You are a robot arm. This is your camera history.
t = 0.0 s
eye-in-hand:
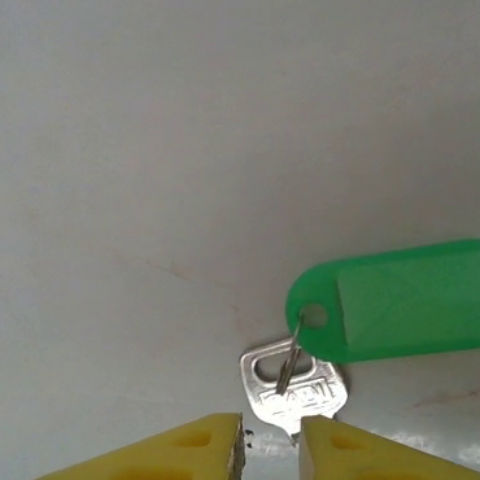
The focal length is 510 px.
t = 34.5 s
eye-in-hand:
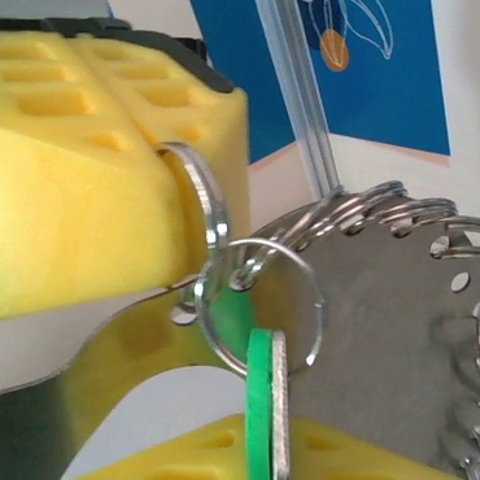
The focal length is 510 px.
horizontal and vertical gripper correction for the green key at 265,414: left 0.1 centimetres; up 2.8 centimetres
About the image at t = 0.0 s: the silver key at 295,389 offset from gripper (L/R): right 0.5 centimetres
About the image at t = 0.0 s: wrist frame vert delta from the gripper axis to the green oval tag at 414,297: up 1.8 centimetres
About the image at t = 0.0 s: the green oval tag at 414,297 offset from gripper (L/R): right 2.9 centimetres
